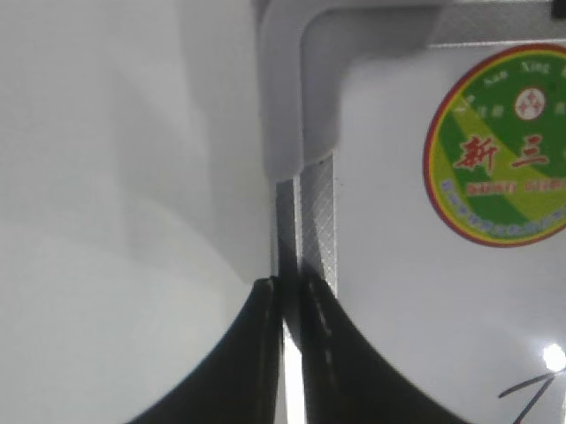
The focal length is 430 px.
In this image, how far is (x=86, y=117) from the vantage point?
0.116 m

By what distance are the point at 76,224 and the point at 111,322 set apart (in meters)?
0.033

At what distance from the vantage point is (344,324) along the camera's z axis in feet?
0.300

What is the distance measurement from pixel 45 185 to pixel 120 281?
0.035 m

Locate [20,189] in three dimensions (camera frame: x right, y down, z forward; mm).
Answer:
(-74, -3, 122)

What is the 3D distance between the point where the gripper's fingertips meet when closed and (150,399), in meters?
0.062

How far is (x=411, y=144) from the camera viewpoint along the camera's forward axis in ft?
0.335

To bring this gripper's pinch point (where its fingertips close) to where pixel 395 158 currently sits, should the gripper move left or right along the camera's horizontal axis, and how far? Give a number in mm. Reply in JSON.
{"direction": "right", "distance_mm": 24}

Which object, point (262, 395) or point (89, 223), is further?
point (89, 223)

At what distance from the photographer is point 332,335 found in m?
0.087

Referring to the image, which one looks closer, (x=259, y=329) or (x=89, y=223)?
(x=259, y=329)

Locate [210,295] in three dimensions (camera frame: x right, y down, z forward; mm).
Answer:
(-22, 29, 130)

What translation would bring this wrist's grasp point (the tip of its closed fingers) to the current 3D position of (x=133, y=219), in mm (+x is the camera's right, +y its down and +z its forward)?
(-46, -27, 5)

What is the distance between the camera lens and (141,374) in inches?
5.51

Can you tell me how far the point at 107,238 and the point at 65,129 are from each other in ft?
0.106

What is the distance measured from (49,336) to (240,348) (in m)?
0.085

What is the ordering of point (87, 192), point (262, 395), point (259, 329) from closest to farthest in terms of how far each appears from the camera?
point (262, 395) < point (259, 329) < point (87, 192)

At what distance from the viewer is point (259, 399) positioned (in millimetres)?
66

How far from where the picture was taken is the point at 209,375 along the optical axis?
73 millimetres

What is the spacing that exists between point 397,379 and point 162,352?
0.087 m

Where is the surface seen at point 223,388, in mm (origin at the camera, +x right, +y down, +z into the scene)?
(-10, 30, 70)

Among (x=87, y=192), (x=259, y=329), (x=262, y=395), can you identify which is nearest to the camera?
(x=262, y=395)

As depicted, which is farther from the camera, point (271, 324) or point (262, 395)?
point (271, 324)

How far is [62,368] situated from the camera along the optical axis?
0.140 m

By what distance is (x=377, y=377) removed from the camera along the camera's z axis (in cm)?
7.3

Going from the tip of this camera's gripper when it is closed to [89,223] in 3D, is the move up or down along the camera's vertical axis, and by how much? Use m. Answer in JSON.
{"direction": "up", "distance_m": 0.026}

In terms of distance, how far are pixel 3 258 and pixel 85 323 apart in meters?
0.030
